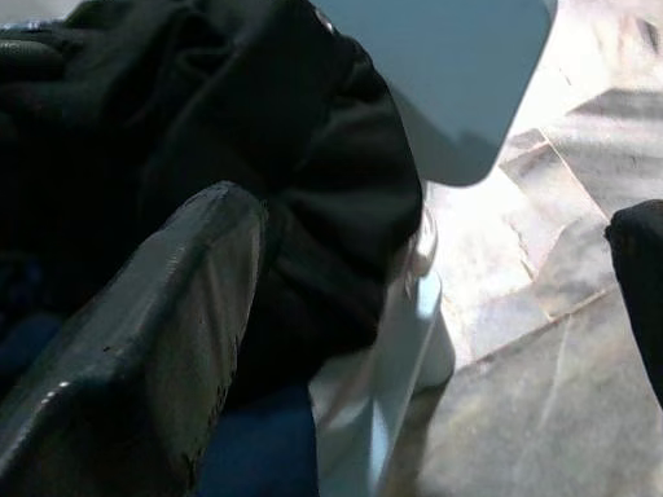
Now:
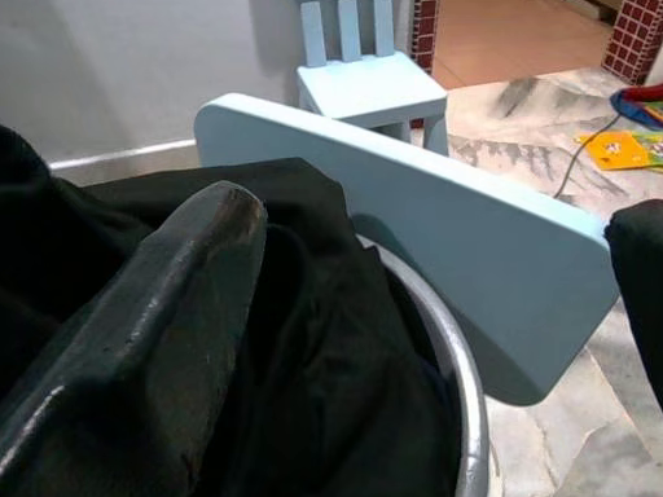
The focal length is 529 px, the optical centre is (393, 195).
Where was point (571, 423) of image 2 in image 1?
[545, 223]
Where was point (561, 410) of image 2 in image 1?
[534, 213]
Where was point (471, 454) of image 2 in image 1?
moved
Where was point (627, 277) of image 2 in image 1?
on the gripper
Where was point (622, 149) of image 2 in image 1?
out of view
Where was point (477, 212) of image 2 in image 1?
out of view
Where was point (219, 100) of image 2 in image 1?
out of view
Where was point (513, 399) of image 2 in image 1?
[457, 178]
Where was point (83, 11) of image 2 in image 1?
out of view
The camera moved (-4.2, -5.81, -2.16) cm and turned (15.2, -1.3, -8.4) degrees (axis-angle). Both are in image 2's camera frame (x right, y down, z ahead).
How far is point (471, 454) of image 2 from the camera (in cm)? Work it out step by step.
In image 1: it moved, so can't triangulate
Depth ≈ 24.6 cm
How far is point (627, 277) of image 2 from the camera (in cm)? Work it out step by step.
In image 1: it moves with the camera, so can't triangulate
Depth ≈ 9.4 cm
